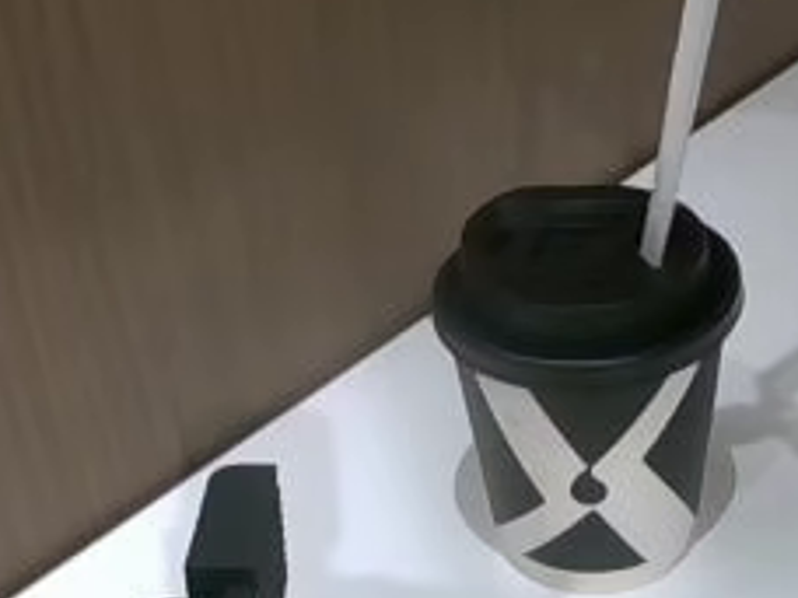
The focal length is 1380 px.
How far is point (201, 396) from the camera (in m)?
0.49
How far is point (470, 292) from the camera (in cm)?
38.8
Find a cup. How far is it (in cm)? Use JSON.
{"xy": [586, 351], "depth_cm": 37.0}
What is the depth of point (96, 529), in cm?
46.7
